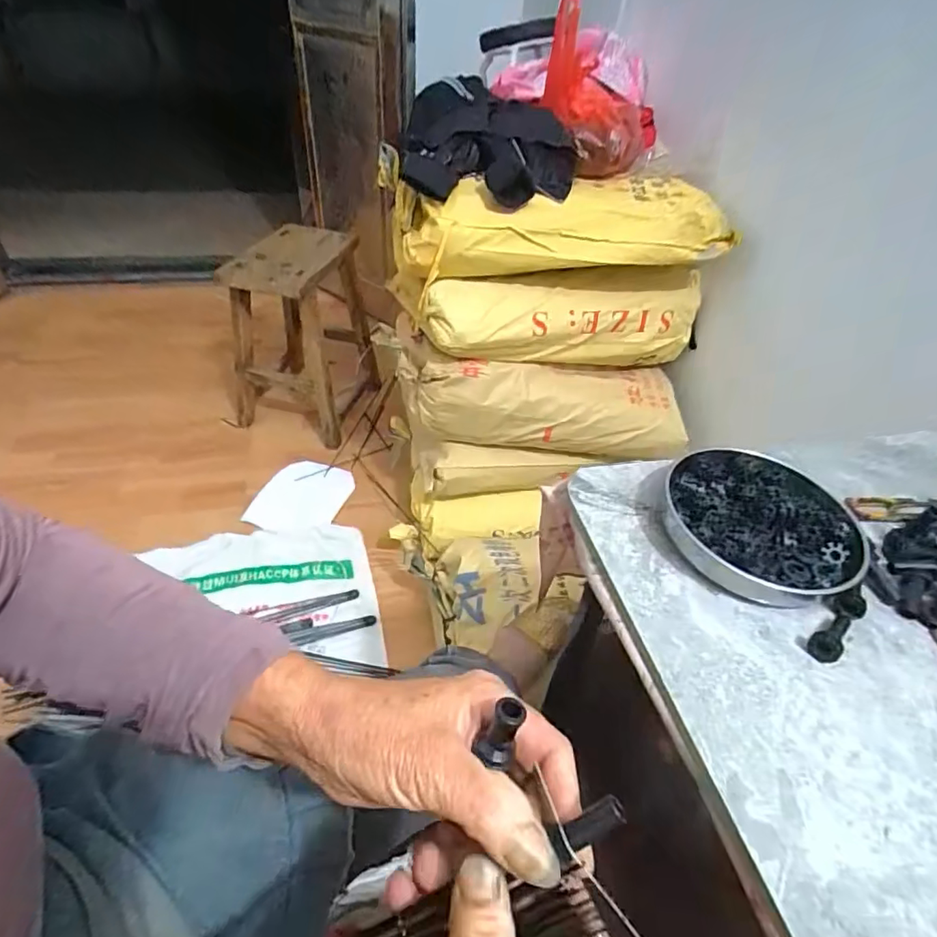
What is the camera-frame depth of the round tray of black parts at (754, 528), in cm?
39.8
